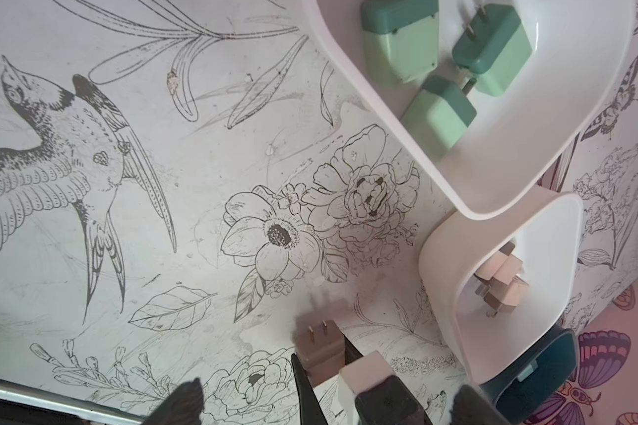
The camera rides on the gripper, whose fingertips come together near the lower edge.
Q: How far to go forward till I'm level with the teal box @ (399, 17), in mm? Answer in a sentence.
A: Projected onto the approach axis, the distance from the fingertips to the teal box @ (399, 17) comes to 154 mm.
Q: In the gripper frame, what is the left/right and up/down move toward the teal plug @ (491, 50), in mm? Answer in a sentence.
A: Aligning the claw with the teal plug @ (491, 50) in the tool frame takes 112 mm right and 79 mm up.
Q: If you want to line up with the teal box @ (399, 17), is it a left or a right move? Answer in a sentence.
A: Aligning the TCP with the teal box @ (399, 17) requires a shift to the right.
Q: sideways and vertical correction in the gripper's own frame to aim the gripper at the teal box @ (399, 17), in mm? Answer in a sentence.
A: The sideways and vertical offset from the gripper's axis to the teal box @ (399, 17) is 40 mm right and 96 mm up.
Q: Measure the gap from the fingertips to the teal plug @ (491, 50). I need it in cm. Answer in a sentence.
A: The gap from the gripper tips to the teal plug @ (491, 50) is around 23.4 cm.
